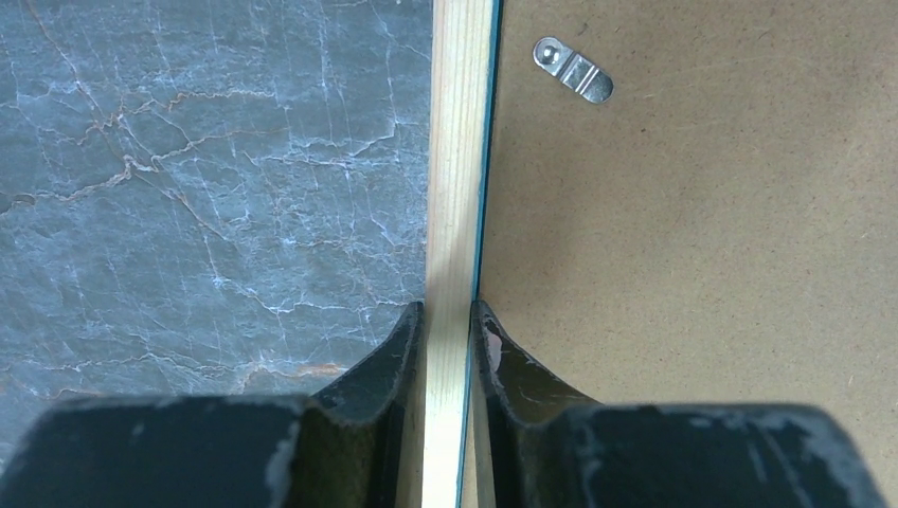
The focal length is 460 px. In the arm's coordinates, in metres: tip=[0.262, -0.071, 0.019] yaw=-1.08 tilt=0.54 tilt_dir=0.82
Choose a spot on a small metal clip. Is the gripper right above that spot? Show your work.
Small metal clip: pixel (562, 62)
Where the gripper would land: (452, 308)
Error right in the image ≈ 0.030 m
Error up in the image ≈ 0.075 m
Image right, in the arm's axes = (cos(yaw), sin(yaw)) = (cos(-1.08), sin(-1.08)) = (0.471, -0.882)
Image up, in the arm's axes = (-sin(yaw), cos(yaw)) = (0.882, 0.471)
Move = error right · image right + error up · image up = 0.030 · (0.471, -0.882) + 0.075 · (0.882, 0.471) = (0.080, 0.009) m
Goal = tip + move = (0.262, -0.071) + (0.080, 0.009) = (0.342, -0.062) m
Distance to move = √(0.080² + 0.009²) = 0.081 m
Lined up (within 0.02 m)? 0.081 ≥ 0.02, so no
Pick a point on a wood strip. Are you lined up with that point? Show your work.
Wood strip: pixel (444, 280)
Where the gripper would land: (452, 308)
Error right in the image ≈ -0.003 m
Error up in the image ≈ 0.009 m
Image right, in the arm's axes = (cos(yaw), sin(yaw)) = (cos(-1.08), sin(-1.08)) = (0.471, -0.882)
Image up, in the arm's axes = (-sin(yaw), cos(yaw)) = (0.882, 0.471)
Move = error right · image right + error up · image up = -0.003 · (0.471, -0.882) + 0.009 · (0.882, 0.471) = (0.007, 0.007) m
Goal = tip + move = (0.262, -0.071) + (0.007, 0.007) = (0.269, -0.064) m
Distance to move = √(0.007² + 0.007²) = 0.010 m
Lined up (within 0.02 m)? 0.010 < 0.02, so yes
